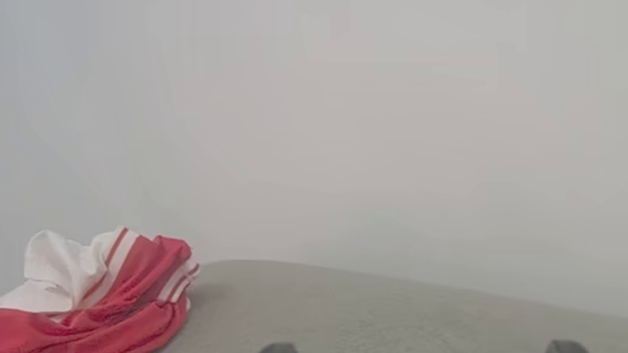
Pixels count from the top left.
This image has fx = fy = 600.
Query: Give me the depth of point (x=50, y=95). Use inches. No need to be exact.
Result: About 41 inches.
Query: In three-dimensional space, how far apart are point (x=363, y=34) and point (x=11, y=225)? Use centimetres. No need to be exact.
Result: About 68 centimetres.
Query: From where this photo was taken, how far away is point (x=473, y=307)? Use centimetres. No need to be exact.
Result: About 45 centimetres.
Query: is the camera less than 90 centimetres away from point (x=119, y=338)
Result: Yep.
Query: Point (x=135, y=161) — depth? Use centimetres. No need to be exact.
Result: About 100 centimetres.
